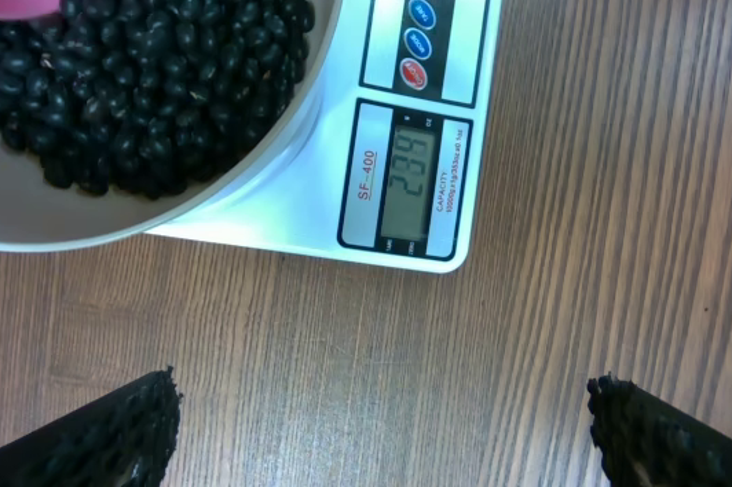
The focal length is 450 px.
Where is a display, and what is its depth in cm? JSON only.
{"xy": [405, 209], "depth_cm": 20.5}
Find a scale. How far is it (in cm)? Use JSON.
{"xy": [372, 196], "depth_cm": 20.2}
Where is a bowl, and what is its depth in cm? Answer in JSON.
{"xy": [17, 216], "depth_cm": 14.3}
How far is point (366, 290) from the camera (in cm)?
22.0
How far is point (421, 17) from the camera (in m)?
0.204
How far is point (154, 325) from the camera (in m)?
0.216
